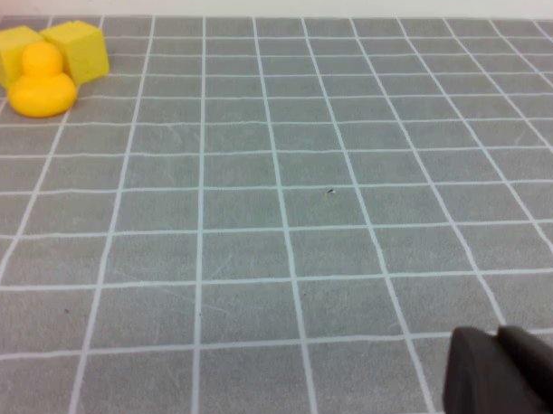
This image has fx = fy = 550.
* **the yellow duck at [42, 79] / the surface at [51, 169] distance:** 3.2 inches.
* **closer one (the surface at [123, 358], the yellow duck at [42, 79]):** The surface at [123, 358].
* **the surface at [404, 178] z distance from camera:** 14.6 inches.
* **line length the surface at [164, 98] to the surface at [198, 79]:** 1.6 inches.
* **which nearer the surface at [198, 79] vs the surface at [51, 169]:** The surface at [51, 169].
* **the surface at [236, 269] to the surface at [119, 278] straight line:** 2.4 inches.
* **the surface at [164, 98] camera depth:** 17.3 inches.
